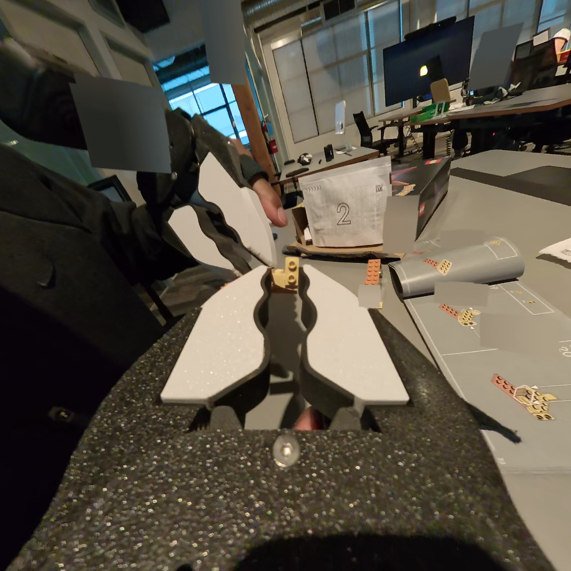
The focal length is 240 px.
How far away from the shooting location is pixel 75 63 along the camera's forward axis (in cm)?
217.9

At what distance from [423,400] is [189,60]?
6.261 meters

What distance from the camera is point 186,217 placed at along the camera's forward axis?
185 mm

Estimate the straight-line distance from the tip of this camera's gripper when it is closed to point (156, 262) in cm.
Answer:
32.5

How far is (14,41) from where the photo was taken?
0.113 meters

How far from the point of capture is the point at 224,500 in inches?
1.69

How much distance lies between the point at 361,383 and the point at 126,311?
330 millimetres

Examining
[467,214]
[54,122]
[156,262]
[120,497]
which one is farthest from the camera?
[467,214]

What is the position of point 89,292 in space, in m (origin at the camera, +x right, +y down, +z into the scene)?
(-0.220, 0.008, 0.268)

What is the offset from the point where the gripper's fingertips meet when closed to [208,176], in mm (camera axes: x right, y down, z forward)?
(-55, -69, 29)

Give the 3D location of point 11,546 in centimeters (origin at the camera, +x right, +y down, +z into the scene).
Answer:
(-20.4, 19.5, 17.9)

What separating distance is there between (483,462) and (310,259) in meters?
0.444

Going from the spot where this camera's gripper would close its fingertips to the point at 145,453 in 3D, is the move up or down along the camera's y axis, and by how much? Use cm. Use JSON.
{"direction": "down", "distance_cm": 4.6}

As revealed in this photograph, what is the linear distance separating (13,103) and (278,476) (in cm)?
20.3

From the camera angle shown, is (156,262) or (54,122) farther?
(156,262)

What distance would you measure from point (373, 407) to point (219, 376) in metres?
0.043

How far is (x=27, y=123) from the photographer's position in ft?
0.419

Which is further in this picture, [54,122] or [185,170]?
[185,170]

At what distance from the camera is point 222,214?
0.169 m

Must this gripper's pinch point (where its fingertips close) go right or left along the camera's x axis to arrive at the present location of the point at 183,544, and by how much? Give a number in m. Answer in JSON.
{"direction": "left", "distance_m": 0.016}

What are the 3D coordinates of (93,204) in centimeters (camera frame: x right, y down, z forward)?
(-27.8, -11.7, 34.7)

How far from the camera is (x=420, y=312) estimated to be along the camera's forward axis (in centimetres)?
28.1

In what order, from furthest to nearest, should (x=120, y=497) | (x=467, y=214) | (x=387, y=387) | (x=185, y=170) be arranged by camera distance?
1. (x=467, y=214)
2. (x=185, y=170)
3. (x=387, y=387)
4. (x=120, y=497)

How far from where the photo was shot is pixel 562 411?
0.170 metres

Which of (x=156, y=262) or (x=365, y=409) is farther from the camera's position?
(x=156, y=262)

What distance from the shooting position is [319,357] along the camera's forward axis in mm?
75

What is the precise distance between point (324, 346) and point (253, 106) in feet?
10.590
